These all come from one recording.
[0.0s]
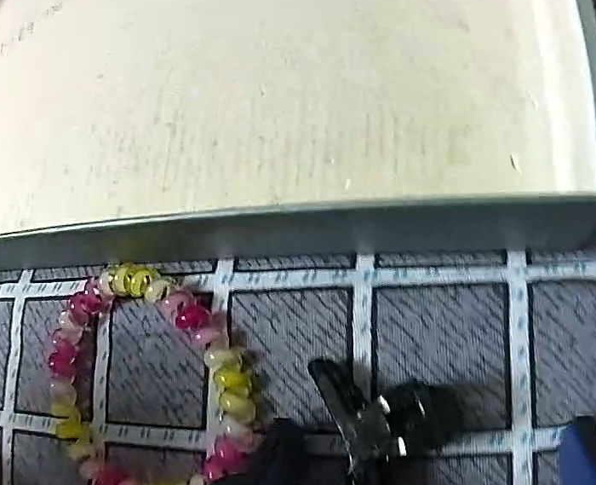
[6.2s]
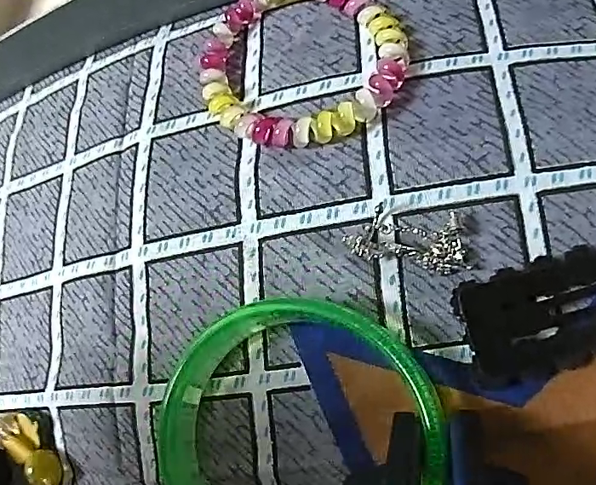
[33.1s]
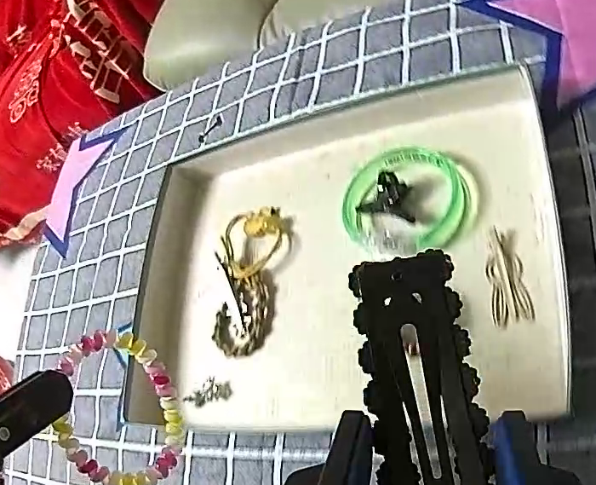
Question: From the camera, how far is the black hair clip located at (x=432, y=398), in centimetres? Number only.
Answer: 11.1

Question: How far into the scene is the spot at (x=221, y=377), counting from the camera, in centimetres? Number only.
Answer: 35.0

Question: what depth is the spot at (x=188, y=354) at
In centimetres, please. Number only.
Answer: 37.5

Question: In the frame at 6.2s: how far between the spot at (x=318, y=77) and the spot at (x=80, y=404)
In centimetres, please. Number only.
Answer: 12.8

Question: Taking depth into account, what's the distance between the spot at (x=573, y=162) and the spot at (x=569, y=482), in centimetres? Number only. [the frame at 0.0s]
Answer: 8.1

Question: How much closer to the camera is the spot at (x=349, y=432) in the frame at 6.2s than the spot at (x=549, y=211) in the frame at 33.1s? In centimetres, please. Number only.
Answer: 12.3

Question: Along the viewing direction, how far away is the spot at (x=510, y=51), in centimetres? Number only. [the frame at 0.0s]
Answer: 14.7

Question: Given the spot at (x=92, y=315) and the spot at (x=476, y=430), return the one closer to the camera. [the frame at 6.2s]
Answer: spot at (x=476, y=430)

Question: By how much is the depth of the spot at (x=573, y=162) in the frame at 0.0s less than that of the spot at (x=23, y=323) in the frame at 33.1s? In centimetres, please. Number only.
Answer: 41.7

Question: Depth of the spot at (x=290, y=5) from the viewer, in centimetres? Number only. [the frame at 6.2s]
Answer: 17.2

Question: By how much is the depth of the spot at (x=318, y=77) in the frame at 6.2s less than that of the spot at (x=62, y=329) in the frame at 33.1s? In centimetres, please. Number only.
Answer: 33.6

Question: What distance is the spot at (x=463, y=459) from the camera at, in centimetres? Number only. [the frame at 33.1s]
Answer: 10.4

